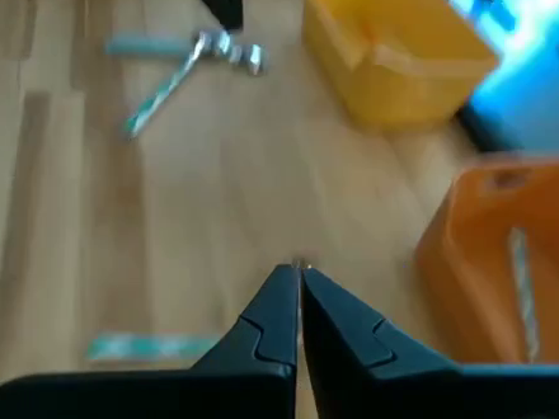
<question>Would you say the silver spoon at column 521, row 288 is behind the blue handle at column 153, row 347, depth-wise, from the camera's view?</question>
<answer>yep</answer>
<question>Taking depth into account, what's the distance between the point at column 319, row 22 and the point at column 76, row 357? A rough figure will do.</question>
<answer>around 0.36 meters</answer>
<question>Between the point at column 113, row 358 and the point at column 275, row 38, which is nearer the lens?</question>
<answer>the point at column 113, row 358</answer>
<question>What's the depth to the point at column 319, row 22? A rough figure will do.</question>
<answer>around 0.41 meters</answer>
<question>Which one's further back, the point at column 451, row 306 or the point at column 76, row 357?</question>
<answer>the point at column 451, row 306</answer>
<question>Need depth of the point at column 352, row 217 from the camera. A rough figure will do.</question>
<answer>around 0.33 meters</answer>
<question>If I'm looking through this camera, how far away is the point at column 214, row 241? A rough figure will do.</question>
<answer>around 0.29 meters</answer>
